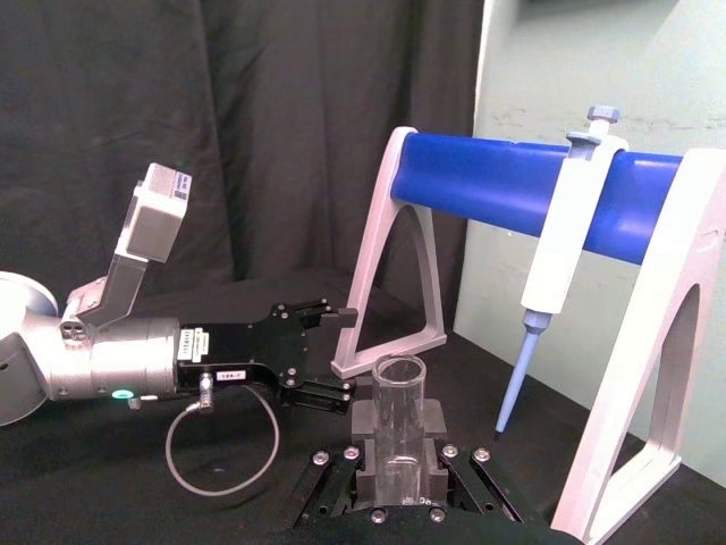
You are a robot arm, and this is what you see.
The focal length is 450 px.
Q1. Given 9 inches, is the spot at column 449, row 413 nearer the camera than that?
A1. No

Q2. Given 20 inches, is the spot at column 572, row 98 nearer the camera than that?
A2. No

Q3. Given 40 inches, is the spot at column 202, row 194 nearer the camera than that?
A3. Yes

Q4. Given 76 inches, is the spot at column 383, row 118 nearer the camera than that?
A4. Yes

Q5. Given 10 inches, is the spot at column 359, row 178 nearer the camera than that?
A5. No

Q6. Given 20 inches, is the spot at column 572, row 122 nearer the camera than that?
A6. No

